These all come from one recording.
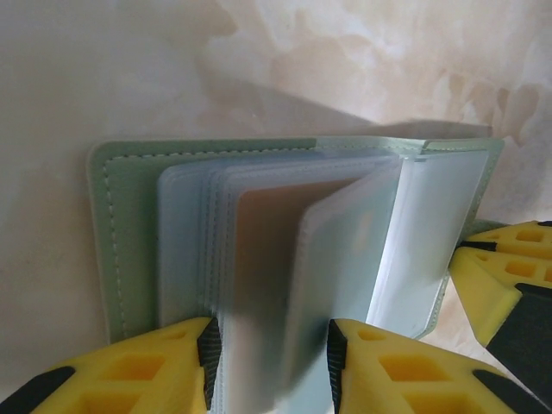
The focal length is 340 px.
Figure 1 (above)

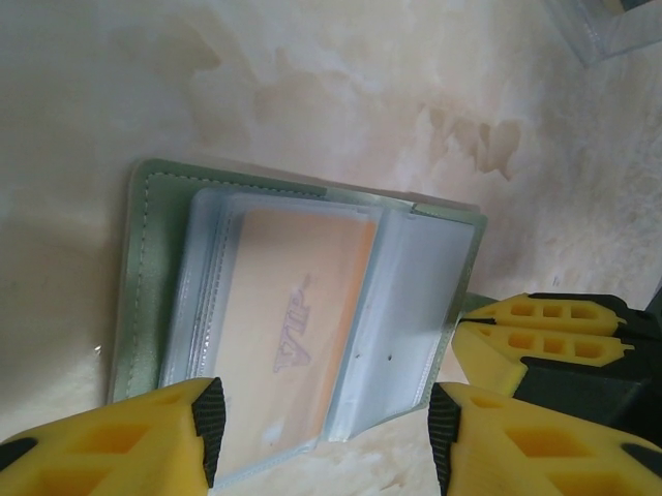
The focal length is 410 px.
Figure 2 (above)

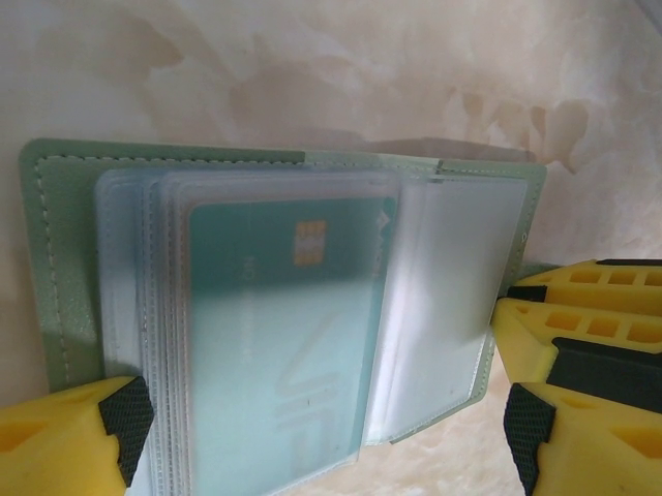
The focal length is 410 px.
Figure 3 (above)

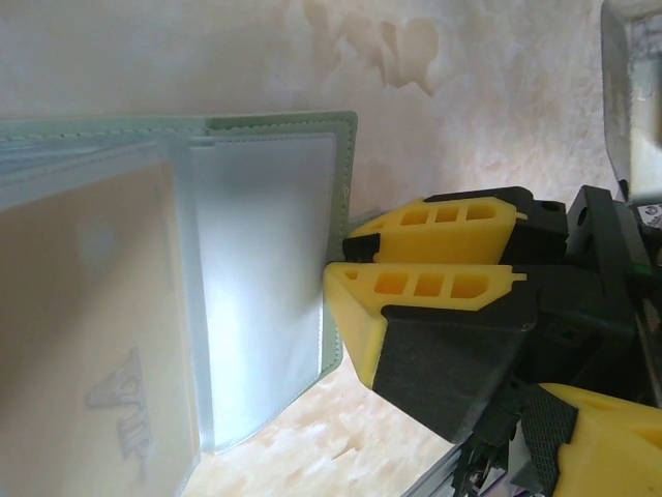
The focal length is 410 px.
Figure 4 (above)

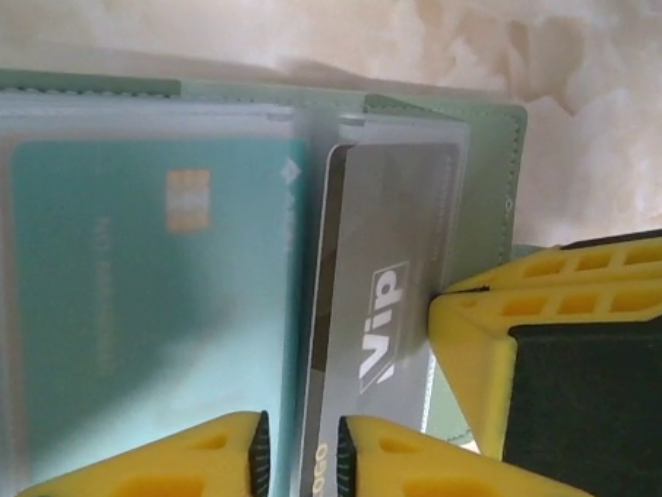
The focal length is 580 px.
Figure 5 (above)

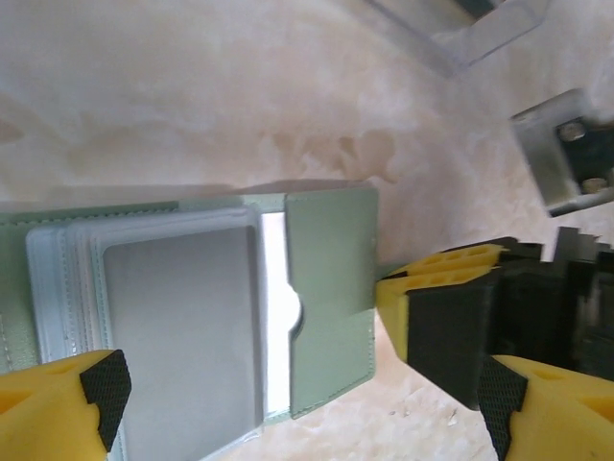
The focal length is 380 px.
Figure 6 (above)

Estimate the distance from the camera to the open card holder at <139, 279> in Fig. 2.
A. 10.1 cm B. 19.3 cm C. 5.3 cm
A. 10.1 cm
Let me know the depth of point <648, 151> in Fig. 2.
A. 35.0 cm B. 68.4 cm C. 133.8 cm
A. 35.0 cm
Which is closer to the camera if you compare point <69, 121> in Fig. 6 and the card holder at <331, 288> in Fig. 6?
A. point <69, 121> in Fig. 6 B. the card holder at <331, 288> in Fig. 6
A. point <69, 121> in Fig. 6
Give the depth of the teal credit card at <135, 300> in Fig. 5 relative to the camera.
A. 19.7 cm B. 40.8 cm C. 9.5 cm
C. 9.5 cm
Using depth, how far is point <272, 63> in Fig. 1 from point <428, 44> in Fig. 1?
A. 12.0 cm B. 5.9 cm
B. 5.9 cm
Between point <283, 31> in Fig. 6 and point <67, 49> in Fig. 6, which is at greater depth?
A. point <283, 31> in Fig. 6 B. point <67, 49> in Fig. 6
A. point <283, 31> in Fig. 6
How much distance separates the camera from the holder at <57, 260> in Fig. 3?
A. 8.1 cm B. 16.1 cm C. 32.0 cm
A. 8.1 cm
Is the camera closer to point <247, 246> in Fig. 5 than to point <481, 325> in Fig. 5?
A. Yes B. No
A. Yes
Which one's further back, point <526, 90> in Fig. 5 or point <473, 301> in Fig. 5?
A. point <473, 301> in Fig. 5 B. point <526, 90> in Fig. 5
B. point <526, 90> in Fig. 5
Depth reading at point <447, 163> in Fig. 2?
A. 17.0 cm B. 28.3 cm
A. 17.0 cm
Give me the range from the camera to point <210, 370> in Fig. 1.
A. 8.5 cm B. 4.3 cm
A. 8.5 cm
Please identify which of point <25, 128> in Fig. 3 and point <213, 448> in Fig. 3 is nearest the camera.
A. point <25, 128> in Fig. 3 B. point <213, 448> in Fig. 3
A. point <25, 128> in Fig. 3
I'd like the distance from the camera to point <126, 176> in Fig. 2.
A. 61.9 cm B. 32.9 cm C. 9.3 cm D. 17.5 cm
C. 9.3 cm
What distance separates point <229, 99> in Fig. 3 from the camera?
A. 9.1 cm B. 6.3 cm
A. 9.1 cm
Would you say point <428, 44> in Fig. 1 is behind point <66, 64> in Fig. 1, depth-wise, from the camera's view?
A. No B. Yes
B. Yes
